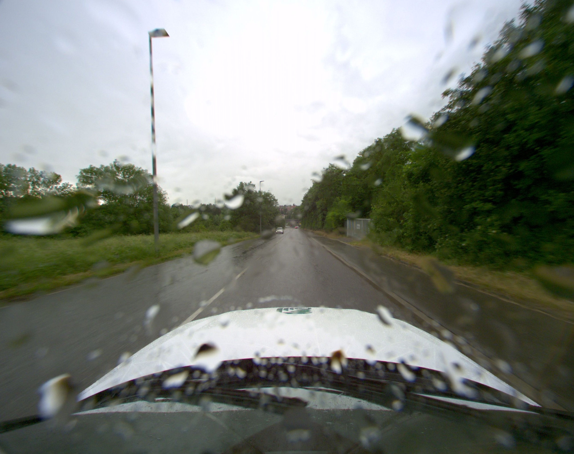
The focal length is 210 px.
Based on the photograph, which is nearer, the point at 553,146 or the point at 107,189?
the point at 553,146

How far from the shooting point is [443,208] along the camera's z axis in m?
7.76

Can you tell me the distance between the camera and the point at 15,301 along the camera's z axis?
14.9 feet

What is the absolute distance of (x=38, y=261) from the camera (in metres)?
6.41

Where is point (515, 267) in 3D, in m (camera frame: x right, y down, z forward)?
(5.88, 1.07, 5.63)

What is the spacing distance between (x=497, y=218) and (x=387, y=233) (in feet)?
24.0

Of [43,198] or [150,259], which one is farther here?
[43,198]

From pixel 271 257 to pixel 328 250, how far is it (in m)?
3.96

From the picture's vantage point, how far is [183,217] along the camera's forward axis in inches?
2711

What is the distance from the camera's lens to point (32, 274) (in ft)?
17.6

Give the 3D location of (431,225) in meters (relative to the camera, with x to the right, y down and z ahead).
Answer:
(6.04, 0.01, 9.27)

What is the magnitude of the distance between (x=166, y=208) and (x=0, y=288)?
1397 inches

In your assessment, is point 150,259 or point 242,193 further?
point 242,193

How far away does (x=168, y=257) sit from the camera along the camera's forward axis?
10115 mm

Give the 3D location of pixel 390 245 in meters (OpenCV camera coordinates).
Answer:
(5.80, 1.15, 12.51)

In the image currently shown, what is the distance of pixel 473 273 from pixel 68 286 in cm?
1076

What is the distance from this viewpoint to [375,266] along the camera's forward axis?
24.6 feet

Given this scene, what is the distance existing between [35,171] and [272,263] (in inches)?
1952

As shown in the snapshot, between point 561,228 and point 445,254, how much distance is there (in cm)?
294

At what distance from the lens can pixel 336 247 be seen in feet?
45.1

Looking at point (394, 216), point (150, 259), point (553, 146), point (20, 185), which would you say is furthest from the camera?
point (20, 185)

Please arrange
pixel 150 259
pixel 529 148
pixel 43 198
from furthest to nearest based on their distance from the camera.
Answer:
pixel 43 198
pixel 150 259
pixel 529 148

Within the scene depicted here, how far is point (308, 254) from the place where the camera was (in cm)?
1163
